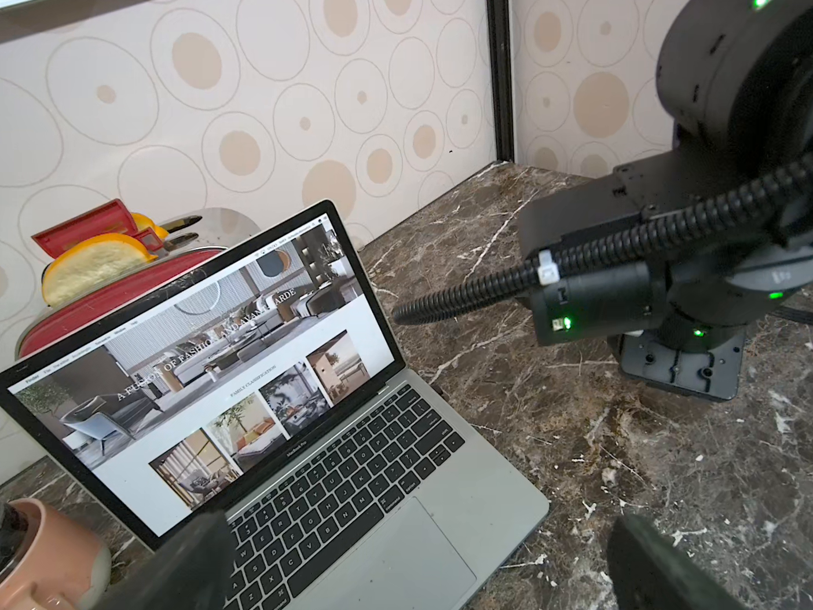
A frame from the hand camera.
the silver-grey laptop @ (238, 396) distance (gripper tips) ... 33 cm
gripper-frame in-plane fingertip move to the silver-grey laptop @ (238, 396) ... 17 cm left; 15 cm down
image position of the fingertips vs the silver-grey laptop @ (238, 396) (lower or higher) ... lower
